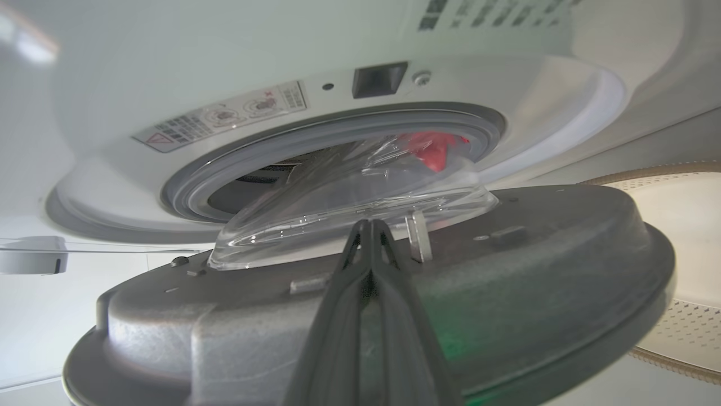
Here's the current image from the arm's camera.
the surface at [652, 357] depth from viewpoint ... 14.1 inches
